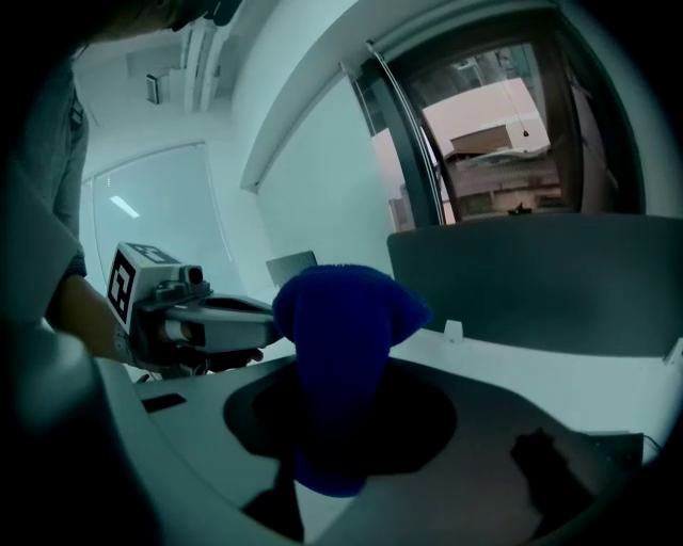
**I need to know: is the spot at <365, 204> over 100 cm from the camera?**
No.

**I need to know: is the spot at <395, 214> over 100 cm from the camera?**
No.

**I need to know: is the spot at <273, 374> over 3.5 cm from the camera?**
Yes.

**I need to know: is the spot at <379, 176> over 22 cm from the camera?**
Yes.

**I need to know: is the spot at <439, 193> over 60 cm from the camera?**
No.

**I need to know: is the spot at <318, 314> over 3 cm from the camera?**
Yes.

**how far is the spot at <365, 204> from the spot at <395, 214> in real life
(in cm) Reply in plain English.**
The distance from the spot at <395, 214> to the spot at <365, 204> is 12.3 cm.

